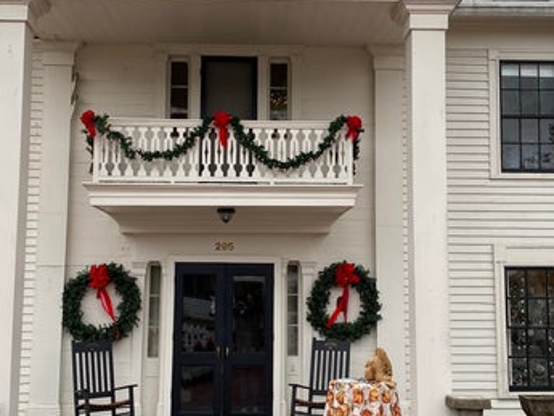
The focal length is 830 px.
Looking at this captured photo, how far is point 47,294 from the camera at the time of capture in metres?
11.0

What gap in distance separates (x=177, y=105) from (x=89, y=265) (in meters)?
2.51

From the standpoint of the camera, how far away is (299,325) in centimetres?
1118

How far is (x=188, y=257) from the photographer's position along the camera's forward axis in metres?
11.2

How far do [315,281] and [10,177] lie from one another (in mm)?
4327

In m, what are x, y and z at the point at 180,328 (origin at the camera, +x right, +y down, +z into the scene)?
(-1.29, 1.61, 11.10)

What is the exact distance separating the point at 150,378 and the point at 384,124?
4.67m

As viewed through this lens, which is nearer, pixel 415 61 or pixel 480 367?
pixel 415 61

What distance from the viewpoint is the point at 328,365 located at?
10.6 m

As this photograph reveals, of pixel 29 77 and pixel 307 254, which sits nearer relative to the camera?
pixel 29 77

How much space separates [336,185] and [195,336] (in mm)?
2899

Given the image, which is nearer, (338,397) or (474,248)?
(338,397)

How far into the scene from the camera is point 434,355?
864 centimetres

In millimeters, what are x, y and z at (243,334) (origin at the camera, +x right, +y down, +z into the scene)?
(-451, 1698, 11127)

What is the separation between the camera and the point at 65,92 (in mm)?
11266

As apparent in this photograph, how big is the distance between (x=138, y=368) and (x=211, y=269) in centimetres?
161

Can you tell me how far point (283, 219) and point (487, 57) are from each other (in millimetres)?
3653

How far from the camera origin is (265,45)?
11.5 meters

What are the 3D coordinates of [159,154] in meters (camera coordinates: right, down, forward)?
(-1.41, -0.64, 10.00)

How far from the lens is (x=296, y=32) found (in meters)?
11.0

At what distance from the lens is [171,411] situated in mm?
10876
